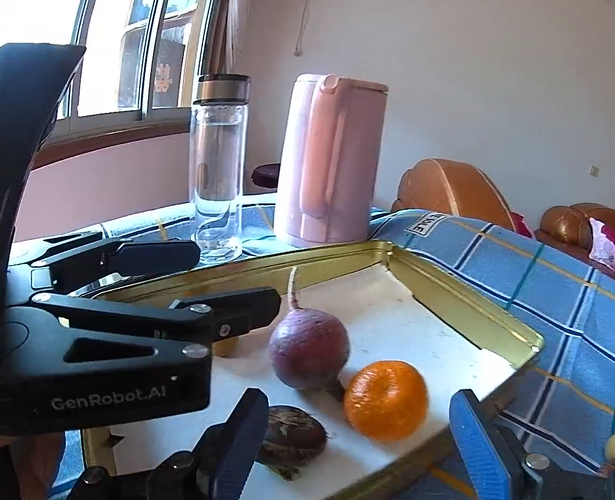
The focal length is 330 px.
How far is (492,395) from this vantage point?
0.471 ft

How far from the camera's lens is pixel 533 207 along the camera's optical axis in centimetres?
218.0

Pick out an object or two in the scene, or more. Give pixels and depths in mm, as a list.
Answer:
- dark brown fruit [295, 440]: 131 mm

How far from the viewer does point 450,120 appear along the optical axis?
2.15 metres

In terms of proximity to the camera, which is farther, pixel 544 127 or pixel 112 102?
pixel 544 127

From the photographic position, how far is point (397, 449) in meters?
0.15

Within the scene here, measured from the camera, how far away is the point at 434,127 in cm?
219.9

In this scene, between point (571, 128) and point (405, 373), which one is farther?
point (571, 128)

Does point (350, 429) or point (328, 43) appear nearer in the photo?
point (350, 429)

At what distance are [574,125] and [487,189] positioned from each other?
1694mm

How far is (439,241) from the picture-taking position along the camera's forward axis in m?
0.40

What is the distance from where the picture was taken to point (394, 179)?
7.908ft

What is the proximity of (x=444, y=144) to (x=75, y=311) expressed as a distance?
2531 millimetres

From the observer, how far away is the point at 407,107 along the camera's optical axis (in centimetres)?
219.5

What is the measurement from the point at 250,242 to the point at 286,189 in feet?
0.28

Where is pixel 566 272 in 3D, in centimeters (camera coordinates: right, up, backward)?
(31.0, -1.4, -30.8)

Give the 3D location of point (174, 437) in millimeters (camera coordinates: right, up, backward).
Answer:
(-80, -101, -153)

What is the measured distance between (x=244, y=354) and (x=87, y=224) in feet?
4.36
